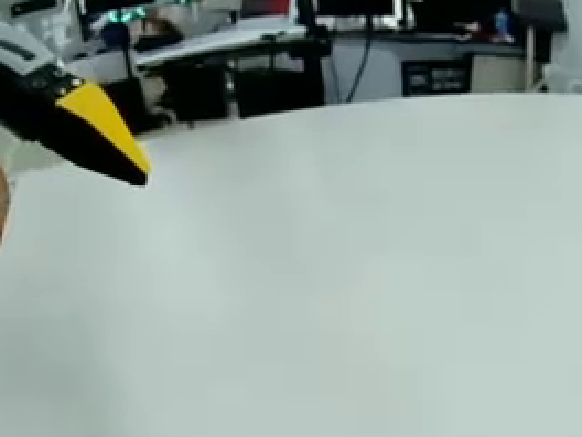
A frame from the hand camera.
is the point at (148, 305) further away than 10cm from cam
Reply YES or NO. YES.
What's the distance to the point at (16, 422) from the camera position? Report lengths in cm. 16.9cm.
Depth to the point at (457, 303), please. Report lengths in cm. 24.4cm.
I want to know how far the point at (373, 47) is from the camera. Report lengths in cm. 172.7cm.
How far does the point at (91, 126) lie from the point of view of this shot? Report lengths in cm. 15.5cm.
